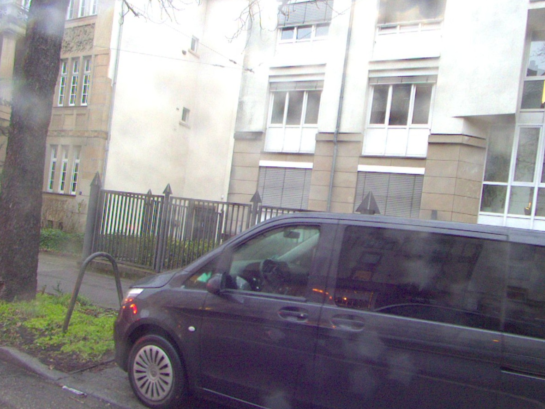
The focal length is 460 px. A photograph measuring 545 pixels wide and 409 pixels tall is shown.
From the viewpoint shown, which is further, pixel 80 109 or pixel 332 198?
pixel 80 109

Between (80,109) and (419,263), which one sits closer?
(419,263)

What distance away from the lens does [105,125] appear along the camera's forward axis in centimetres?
2129

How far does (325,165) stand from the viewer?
1535 cm

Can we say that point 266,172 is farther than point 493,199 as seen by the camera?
Yes

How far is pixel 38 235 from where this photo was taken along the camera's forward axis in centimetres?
675

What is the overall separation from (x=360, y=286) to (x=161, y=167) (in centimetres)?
2239

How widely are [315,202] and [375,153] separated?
2481mm

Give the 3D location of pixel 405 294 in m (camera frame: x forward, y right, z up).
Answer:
(2.98, 0.90, -0.58)

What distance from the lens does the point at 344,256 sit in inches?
128

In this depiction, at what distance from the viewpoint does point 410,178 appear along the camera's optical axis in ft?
45.8

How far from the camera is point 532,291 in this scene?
265cm

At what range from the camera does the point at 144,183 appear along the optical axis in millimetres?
23450

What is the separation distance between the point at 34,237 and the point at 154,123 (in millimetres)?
17879

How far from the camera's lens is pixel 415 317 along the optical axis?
290 cm

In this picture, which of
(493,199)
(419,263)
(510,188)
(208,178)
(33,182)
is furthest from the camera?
(208,178)

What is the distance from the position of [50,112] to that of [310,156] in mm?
9834

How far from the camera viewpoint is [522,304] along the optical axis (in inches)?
103

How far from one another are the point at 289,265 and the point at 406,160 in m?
10.0

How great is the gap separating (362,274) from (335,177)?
12120 mm

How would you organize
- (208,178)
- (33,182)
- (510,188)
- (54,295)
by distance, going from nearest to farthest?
(33,182) → (54,295) → (510,188) → (208,178)

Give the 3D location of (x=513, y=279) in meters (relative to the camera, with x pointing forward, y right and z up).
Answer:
(2.68, 1.47, -0.44)

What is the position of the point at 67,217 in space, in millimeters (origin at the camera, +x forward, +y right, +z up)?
(21208, -9297, -587)
